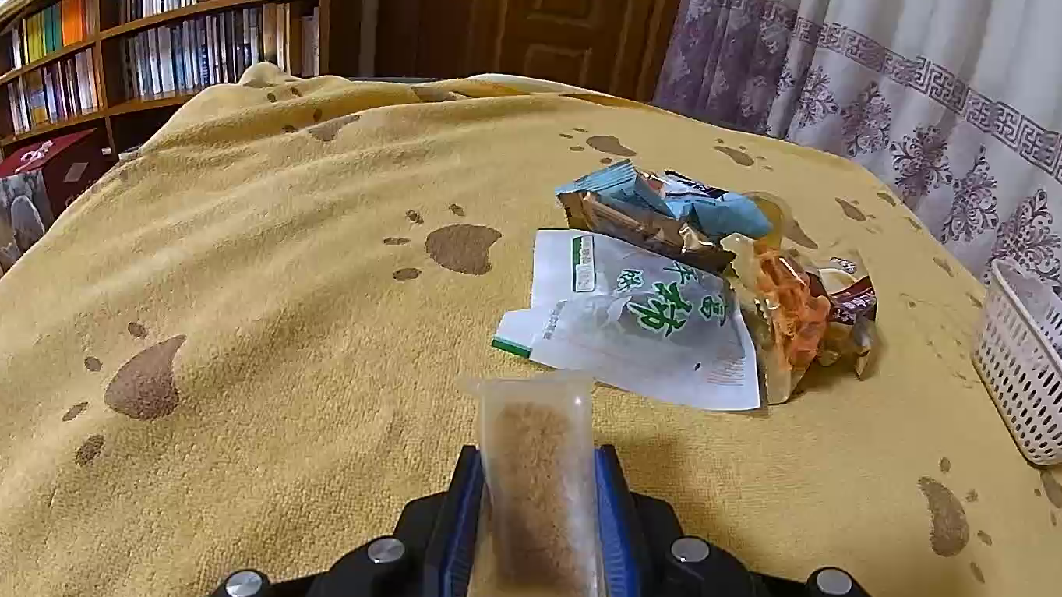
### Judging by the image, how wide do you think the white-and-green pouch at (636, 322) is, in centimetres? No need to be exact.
I'd say 6cm.

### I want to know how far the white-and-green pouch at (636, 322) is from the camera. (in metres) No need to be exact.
Around 0.19m.

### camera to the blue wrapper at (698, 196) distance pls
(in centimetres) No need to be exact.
The blue wrapper at (698, 196) sits about 23cm away.

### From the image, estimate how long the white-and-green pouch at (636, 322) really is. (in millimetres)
I'd guess 106mm.

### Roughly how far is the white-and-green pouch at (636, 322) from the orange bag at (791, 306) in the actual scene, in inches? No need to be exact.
roughly 3in

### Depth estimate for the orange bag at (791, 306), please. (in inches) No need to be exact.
Approximately 8in.

